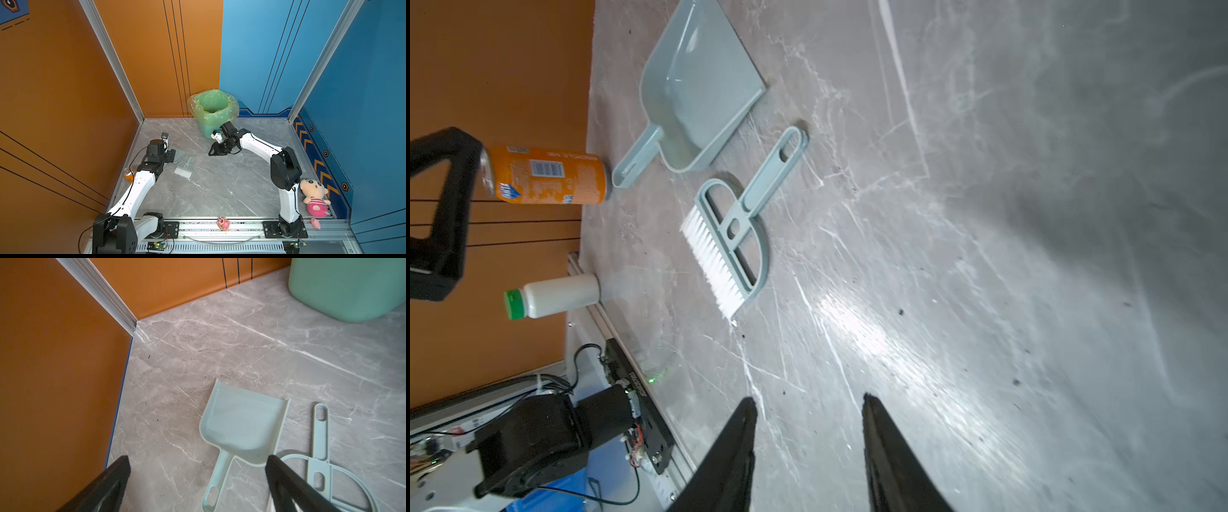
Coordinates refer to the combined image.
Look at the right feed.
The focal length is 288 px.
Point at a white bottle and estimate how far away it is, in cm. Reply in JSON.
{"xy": [556, 295], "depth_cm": 43.9}
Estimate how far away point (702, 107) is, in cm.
27.0
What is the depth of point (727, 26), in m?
0.240
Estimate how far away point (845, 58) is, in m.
0.180
